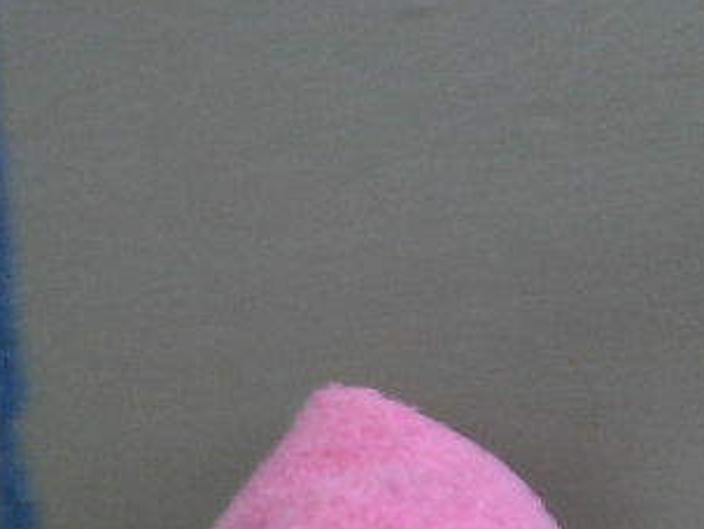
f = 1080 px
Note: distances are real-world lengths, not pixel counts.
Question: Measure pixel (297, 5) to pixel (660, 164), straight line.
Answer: Around 6.7 centimetres, point to point.

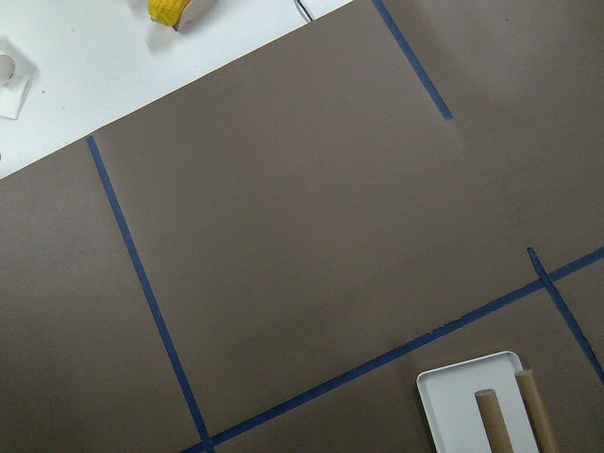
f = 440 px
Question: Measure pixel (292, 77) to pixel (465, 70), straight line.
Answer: Around 20.7 centimetres, point to point.

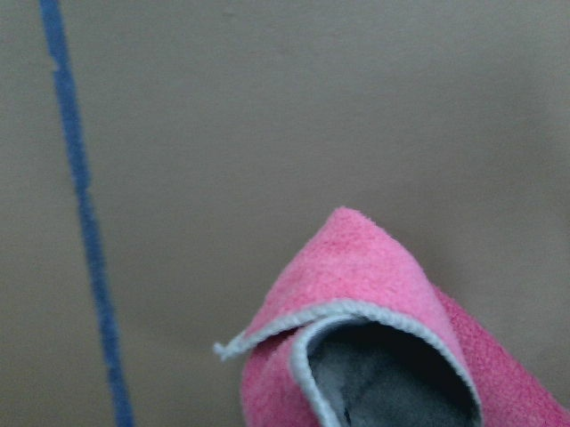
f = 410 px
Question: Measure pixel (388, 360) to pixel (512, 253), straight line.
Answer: Around 6.7 centimetres, point to point.

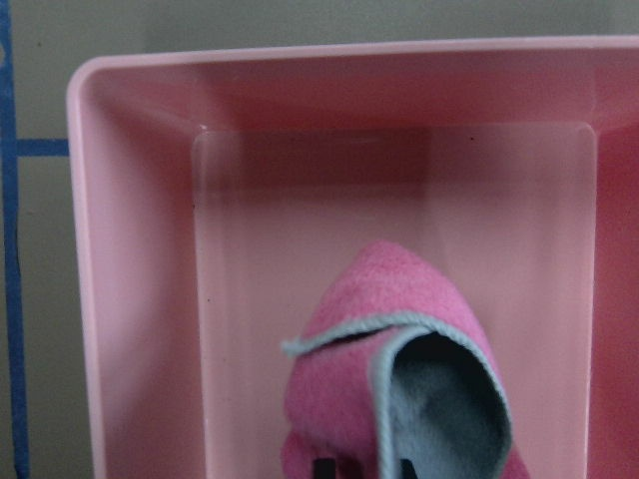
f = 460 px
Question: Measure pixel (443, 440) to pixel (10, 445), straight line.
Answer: Around 26.4 centimetres, point to point.

